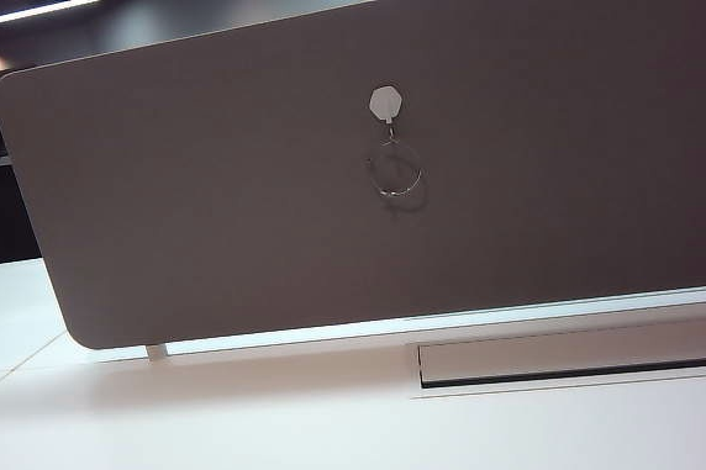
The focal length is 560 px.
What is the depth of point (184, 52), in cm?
55.6
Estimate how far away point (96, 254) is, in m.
0.645
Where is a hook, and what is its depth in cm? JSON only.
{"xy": [386, 104], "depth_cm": 55.2}
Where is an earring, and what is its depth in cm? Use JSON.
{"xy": [396, 168], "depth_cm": 57.3}
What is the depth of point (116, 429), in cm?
53.9
